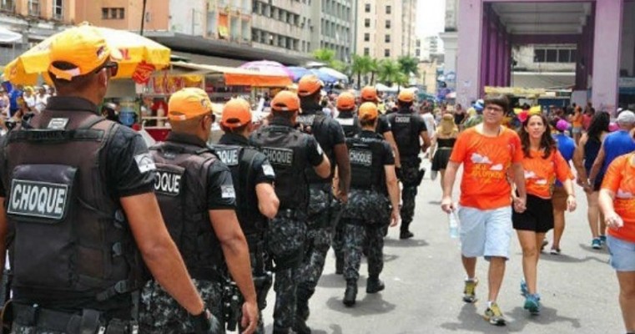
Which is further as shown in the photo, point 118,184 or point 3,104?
point 3,104

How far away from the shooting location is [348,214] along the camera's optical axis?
7402 millimetres

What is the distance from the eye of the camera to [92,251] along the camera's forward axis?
2.79 metres

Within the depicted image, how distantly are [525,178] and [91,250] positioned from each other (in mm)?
5382

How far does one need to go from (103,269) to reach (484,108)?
4633 millimetres

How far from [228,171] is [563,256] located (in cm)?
681

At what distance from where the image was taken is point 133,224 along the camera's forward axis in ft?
9.30

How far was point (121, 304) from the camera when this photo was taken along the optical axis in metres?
2.91

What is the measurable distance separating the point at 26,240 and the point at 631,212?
416 cm

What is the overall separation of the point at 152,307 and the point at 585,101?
43107 mm

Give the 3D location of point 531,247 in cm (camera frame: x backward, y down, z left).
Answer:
(-701, 72, -191)

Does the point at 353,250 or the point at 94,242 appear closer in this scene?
the point at 94,242

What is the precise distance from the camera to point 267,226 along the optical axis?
5.14 meters

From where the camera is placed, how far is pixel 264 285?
474 centimetres

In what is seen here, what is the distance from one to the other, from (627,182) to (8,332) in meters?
4.19

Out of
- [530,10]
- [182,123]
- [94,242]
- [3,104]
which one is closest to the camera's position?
[94,242]

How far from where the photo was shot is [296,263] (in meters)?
5.65

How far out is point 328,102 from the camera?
2156cm

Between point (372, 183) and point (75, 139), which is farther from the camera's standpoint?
point (372, 183)

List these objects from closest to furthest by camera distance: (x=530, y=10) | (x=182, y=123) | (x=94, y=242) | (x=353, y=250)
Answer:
(x=94, y=242)
(x=182, y=123)
(x=353, y=250)
(x=530, y=10)

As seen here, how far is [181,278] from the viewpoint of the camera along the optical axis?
2951mm

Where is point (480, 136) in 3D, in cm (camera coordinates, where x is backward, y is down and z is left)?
(-677, -26, -141)

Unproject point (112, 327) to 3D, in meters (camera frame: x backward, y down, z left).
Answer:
(-2.87, 0.59, 0.75)
